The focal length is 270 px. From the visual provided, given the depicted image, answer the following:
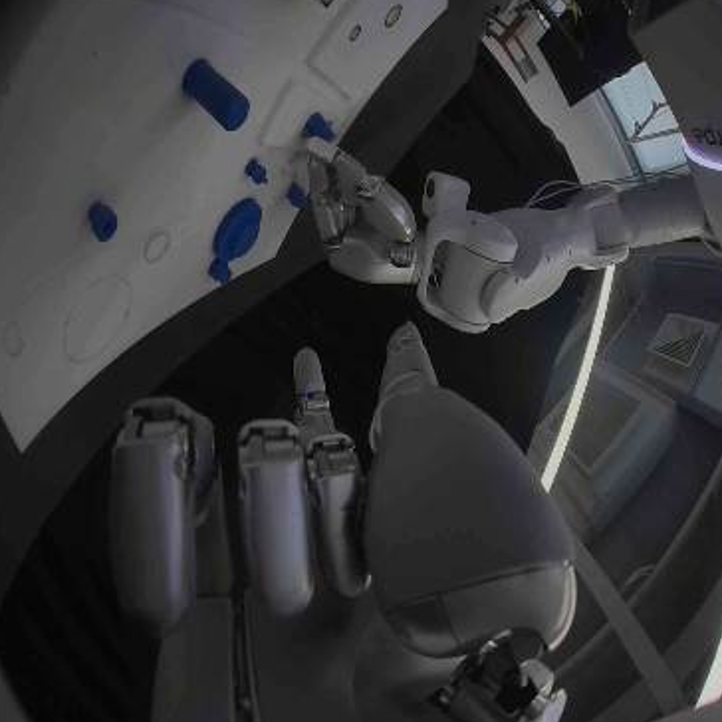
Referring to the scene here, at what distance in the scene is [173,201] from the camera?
0.472 ft

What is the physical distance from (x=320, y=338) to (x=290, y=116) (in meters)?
0.66

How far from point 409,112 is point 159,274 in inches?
18.34

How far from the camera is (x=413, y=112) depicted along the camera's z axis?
435 millimetres

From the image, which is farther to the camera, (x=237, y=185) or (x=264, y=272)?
(x=264, y=272)

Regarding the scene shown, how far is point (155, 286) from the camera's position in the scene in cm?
18.2

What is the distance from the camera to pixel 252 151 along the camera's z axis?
7.36 inches

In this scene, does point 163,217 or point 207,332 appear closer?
point 163,217

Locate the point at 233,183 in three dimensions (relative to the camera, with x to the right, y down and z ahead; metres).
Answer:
(-0.106, -0.120, 0.194)

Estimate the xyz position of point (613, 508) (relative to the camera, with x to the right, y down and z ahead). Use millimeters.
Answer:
(2217, 976, 1525)

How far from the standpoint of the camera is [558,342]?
1.15 meters

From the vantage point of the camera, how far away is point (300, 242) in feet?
1.56

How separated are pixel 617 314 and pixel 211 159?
3.64 metres

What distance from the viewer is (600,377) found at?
6.931ft

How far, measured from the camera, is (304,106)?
0.19 m

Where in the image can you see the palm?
(457, 522)

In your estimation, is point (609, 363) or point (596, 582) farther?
point (609, 363)

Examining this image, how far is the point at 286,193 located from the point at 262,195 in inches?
1.97
